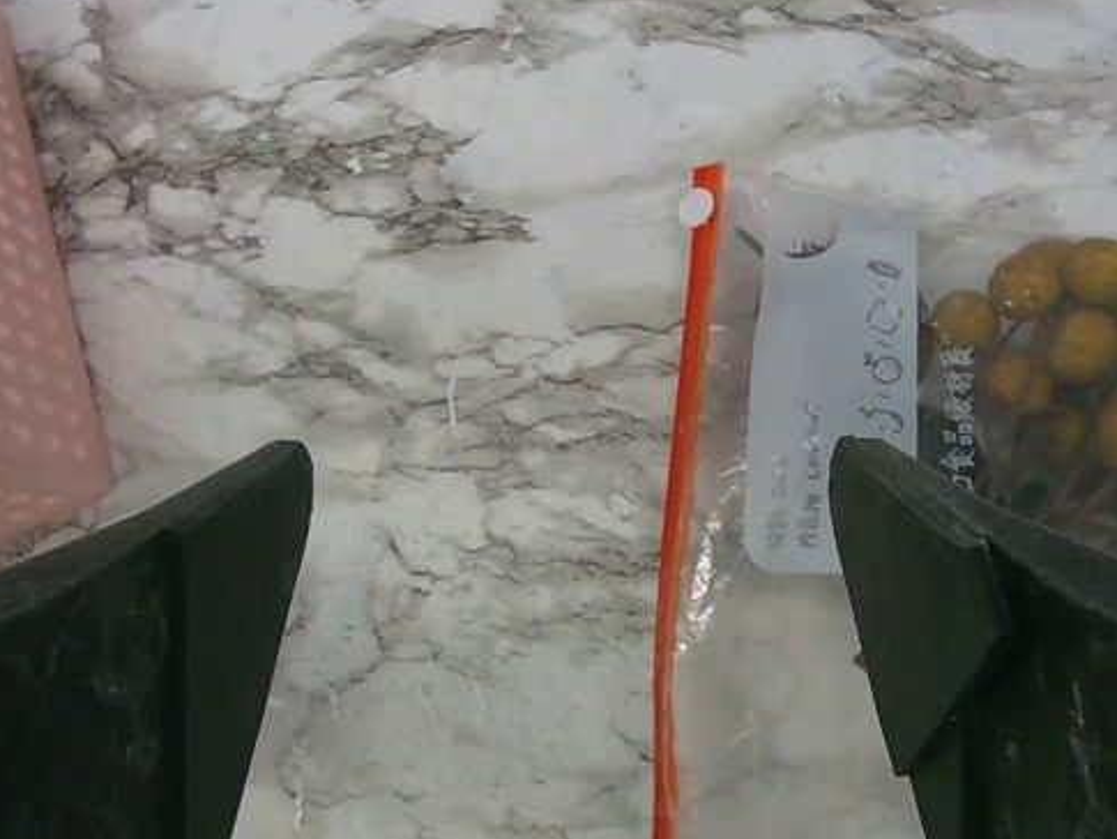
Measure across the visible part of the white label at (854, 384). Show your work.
True span ≈ 5.1 cm
Endpoints: (753, 379), (918, 388)
Span in pixels = sqrt((918 - 753)^2 + (388 - 379)^2) = 165 px
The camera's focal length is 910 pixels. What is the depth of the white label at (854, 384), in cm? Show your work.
Depth = focal length * true span / span in pixels = 910 * 5.1 / 165 = 28.1 cm
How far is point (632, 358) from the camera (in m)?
0.359
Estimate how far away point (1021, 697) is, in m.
0.084
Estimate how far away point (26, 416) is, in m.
0.333
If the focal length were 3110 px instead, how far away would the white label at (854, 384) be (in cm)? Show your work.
Depth = focal length * true span / span in pixels = 3110 * 5.1 / 165 = 96.1 cm
